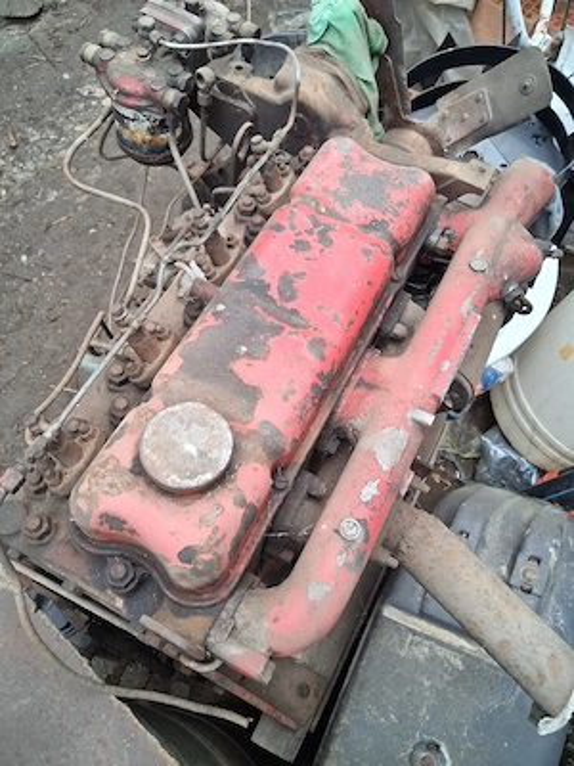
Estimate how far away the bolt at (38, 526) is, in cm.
45.1
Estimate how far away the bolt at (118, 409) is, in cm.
49.8
